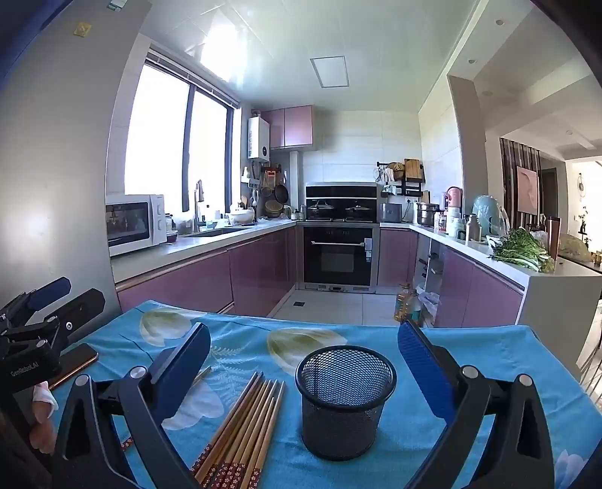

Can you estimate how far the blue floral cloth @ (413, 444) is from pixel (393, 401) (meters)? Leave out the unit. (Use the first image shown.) 0.07
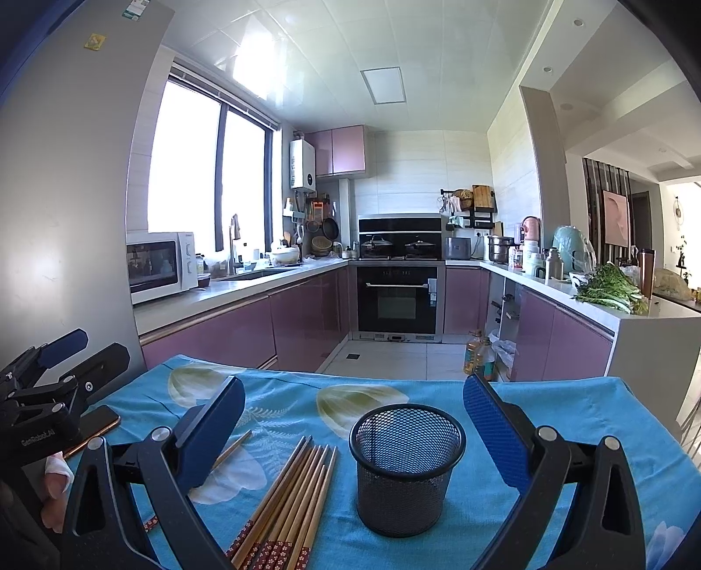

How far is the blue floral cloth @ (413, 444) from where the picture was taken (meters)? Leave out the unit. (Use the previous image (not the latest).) 0.17
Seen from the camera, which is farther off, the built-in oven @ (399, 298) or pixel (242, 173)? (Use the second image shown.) built-in oven @ (399, 298)
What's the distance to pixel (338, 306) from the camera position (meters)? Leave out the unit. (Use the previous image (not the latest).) 2.23
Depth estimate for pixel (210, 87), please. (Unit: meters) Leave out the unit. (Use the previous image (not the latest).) 1.61
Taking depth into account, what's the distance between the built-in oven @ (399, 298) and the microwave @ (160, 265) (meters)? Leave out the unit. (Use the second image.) 2.04
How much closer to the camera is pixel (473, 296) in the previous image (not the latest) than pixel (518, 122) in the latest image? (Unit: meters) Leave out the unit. 0.63
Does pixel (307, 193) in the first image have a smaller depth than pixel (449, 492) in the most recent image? no
